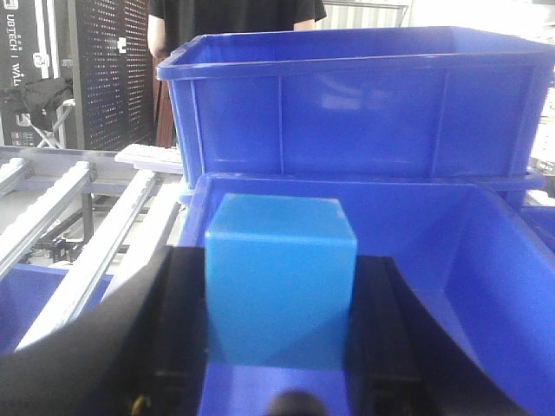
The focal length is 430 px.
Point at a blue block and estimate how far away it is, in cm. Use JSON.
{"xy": [282, 251], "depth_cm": 10.3}
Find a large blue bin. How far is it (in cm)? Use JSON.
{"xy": [29, 285], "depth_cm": 88.4}
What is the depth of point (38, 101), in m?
2.396
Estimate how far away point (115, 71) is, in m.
2.186
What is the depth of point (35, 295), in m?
0.894
